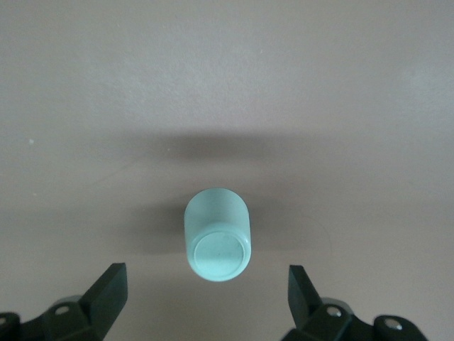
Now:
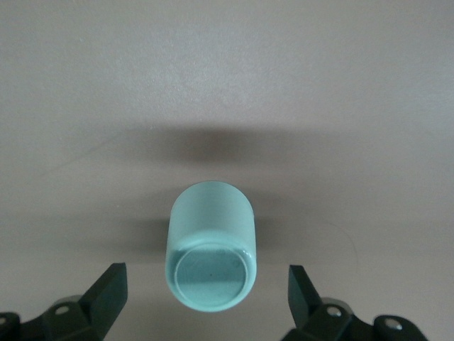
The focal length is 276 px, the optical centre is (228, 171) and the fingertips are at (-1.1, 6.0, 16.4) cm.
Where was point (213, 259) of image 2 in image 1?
[220, 243]
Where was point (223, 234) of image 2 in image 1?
[226, 226]
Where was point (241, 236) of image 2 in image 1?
[239, 228]
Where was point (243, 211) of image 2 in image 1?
[241, 210]
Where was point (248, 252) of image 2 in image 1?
[245, 238]
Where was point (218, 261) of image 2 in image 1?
[224, 244]
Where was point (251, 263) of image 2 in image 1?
[247, 246]
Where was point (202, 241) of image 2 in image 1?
[212, 231]
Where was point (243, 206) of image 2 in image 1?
[241, 206]
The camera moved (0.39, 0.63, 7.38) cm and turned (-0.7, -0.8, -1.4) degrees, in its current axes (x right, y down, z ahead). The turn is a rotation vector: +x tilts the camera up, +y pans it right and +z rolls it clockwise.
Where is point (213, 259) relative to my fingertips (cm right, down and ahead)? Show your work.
Match in image 1: (220, 243)
Lens distortion: small
Corrected for the turn = (220, 243) rotated by (0.7, 0.8, 1.4) degrees = (222, 239)
Disparity in y = 239 − 259 = -20 px
Pixels from centre = 239 − 171 = 68 px
Depth = (focal length × move down − pixels from centre × move ahead) / disparity = (276 × 0.63 − 68 × 7.38) / (-20) = (173.88 − 501.84) / (-20) = -327.96 / (-20) = 16.4 cm
Right of the camera = (x − centre x) × depth / focal length = (213 − 228) × 16.4 / 276 = -0.9 cm
Down from the camera = (y − centre y) × depth / focal length = (259 − 171) × 16.4 / 276 = 5.2 cm
From the fingertips = (right, down, depth) − fingertips = (-0.9, 5.2, 16.4) − (-1.1, 6.0, 16.4) = (0.2, -0.8, 0.0) cm
Between the fingers? yes
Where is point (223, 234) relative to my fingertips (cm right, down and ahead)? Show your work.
Match in image 1: (226, 226)
Lens distortion: small
Corrected for the turn = (226, 226) rotated by (0.7, 0.8, 1.4) degrees = (229, 222)
Disparity in y = 222 − 234 = -12 px
Pixels from centre = 222 − 171 = 51 px
Depth = (focal length × move down − pixels from centre × move ahead) / disparity = (276 × 0.63 − 51 × 7.38) / (-12) = (173.88 − 376.38) / (-12) = -202.5 / (-12) = 16.9 cm
Right of the camera = (x − centre x) × depth / focal length = (223 − 228) × 16.9 / 276 = -0.3 cm
Down from the camera = (y − centre y) × depth / focal length = (234 − 171) × 16.9 / 276 = 3.9 cm
From the fingertips = (right, down, depth) − fingertips = (-0.3, 3.9, 16.9) − (-1.1, 6.0, 16.4) = (0.8, -2.1, 0.5) cm
Between the fingers? no
